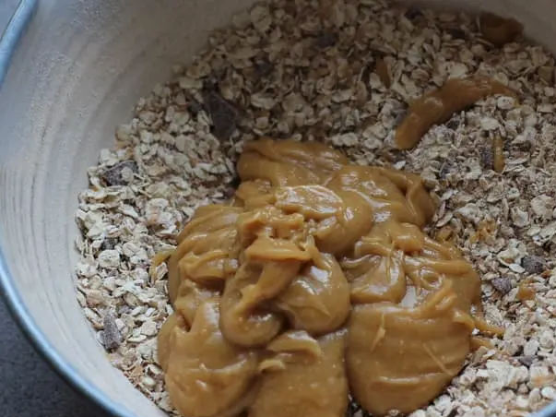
**Question:** how far away is the dark chocolate chunk seen at <220, 113> from the camera in this shot
A rough figure will do. Spell it out.
**Answer:** Four hundred fifty-eight millimetres.

**Question:** The dark chocolate chunk seen at <220, 113> — real length? A rough figure will do. Spell it out.
**Answer:** Seventeen millimetres.

